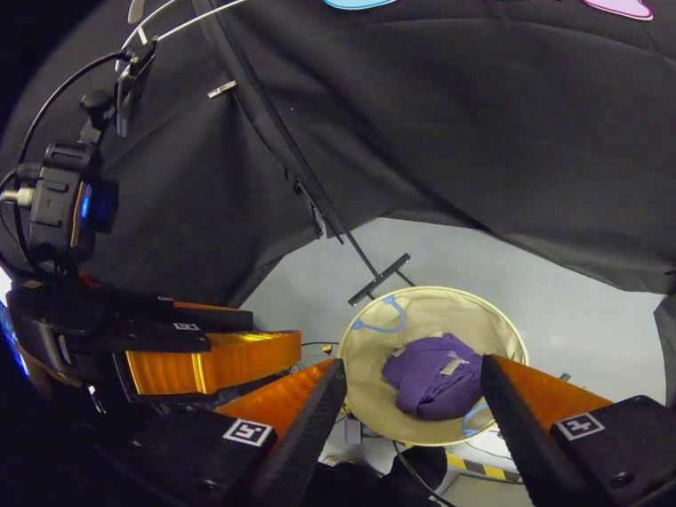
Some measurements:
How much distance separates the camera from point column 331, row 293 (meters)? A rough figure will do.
1.08 m

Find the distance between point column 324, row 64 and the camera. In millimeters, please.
591 mm

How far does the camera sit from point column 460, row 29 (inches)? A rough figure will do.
14 in

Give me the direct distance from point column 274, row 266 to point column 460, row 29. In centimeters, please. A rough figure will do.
129 cm

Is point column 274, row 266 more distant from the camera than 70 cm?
yes

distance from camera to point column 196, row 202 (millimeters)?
1030 mm

